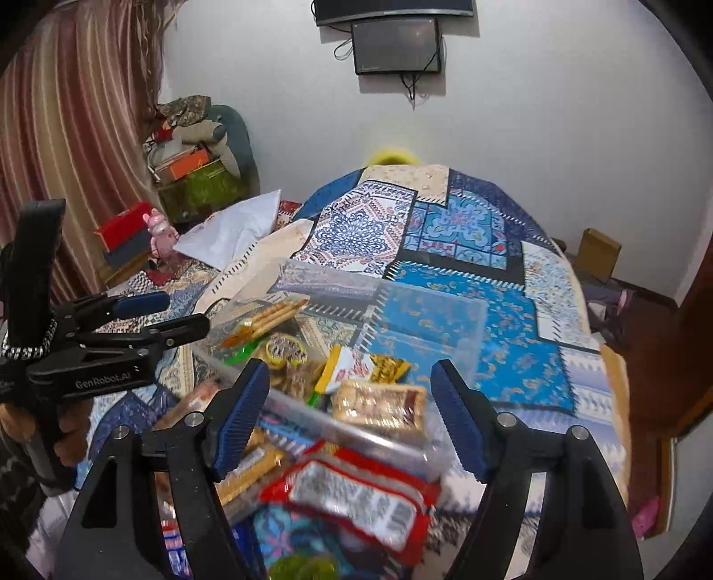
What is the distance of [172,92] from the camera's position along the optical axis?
4.328 feet

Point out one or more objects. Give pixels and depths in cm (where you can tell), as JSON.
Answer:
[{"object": "red packet", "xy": [357, 500], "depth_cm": 14.2}, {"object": "clear plastic box", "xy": [468, 308]}, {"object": "gold wrapped pack", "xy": [379, 403], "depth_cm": 19.9}]

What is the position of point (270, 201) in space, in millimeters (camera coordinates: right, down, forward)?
(-283, -340, 929)

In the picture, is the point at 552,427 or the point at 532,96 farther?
the point at 532,96

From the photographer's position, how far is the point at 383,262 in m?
0.42

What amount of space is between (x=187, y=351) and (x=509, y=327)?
1.408ft

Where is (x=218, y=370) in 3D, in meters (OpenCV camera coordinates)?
(-0.126, 0.071, 0.238)

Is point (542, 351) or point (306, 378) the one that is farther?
point (542, 351)

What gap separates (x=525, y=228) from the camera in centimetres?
48.9

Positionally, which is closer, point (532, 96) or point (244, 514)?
point (244, 514)

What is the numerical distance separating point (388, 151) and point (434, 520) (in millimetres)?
1417

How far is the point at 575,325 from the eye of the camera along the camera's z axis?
0.32m

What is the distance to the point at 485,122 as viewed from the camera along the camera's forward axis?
95.0cm

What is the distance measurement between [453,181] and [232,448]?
63.1 cm

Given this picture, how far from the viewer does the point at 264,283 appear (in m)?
0.43

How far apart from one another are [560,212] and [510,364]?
4.208 ft

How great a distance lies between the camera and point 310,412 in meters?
0.18

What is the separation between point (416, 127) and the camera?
3.624ft
